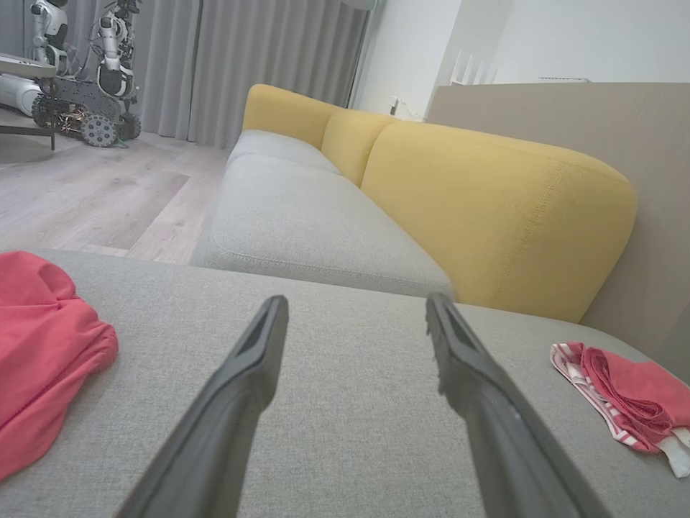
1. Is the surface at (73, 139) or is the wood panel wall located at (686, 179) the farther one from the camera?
the surface at (73, 139)
